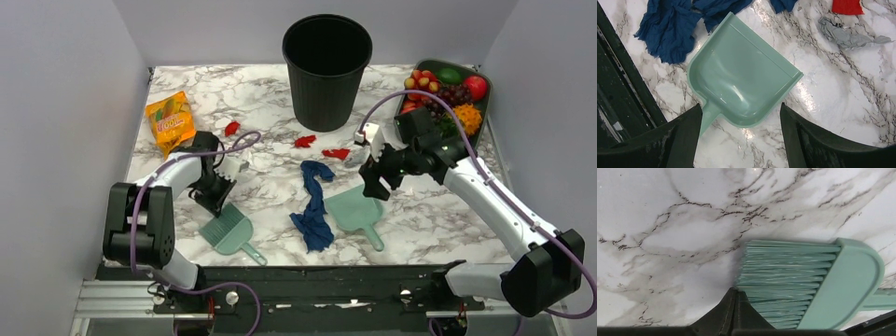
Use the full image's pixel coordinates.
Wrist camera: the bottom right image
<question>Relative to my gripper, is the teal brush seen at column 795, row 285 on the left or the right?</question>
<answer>The teal brush seen at column 795, row 285? right.</answer>
